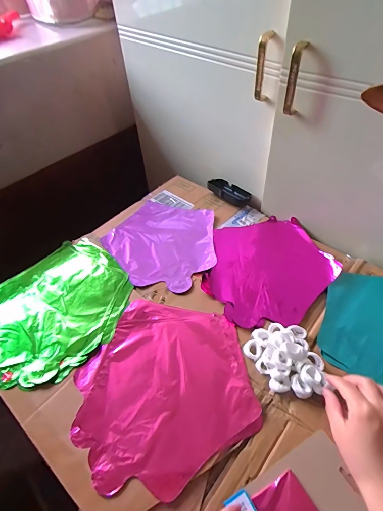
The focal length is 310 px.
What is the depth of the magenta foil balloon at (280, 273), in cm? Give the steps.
Opposite edges: (204, 274), (339, 274)
Actual size ≈ 25.3 cm
Size in the image = 339 - 204 = 135 px
Distance from the camera = focal length * actual size / size in the image = 310 * 25.3 / 135 = 58.1 cm
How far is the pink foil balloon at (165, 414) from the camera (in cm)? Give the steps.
Opposite edges: (163, 305), (164, 503)
Actual size ≈ 28.8 cm
Size in the image = sqrt((164 - 163)^2 + (503 - 305)^2) = 198 px
Distance from the camera = focal length * actual size / size in the image = 310 * 28.8 / 198 = 45.1 cm
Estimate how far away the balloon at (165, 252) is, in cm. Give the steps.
Opposite edges: (100, 242), (213, 242)
Actual size ≈ 23.4 cm
Size in the image = 213 - 100 = 113 px
Distance from the camera = focal length * actual size / size in the image = 310 * 23.4 / 113 = 64.2 cm
